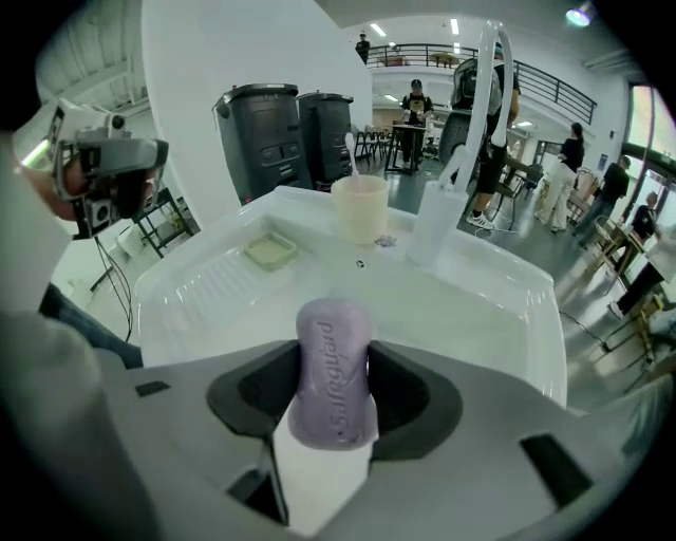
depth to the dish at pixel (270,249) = 0.34 metres
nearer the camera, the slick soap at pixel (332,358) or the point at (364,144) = the slick soap at pixel (332,358)
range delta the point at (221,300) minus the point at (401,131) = -1.73 metres
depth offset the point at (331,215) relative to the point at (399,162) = -2.18 metres
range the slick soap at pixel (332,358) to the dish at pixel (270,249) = 0.31 metres
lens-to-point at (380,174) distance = 2.22 metres
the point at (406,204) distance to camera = 1.49 metres
